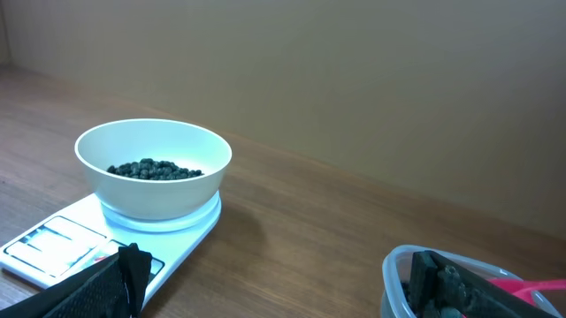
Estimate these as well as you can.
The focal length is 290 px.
the bowl at [122, 141] forward offset from the gripper tips along the gripper's axis	274 millimeters
the scale at [81, 234] forward offset from the gripper tips along the gripper's axis	162 millimeters
the scale at [81, 234] left-right relation to gripper	left
